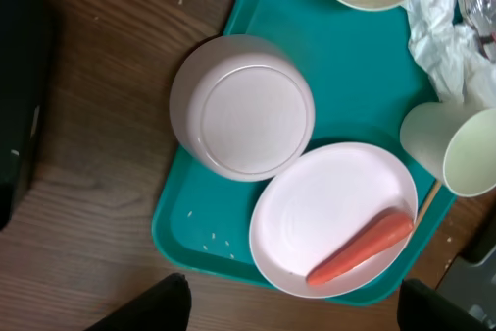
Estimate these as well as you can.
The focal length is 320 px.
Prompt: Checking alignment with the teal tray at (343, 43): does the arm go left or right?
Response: right

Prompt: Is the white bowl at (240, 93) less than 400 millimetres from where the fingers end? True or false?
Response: true

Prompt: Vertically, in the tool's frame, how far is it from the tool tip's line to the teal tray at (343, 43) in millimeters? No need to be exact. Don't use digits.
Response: up fifty-five millimetres

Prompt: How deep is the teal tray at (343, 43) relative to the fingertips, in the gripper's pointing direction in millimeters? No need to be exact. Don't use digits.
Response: two hundred thirty-five millimetres

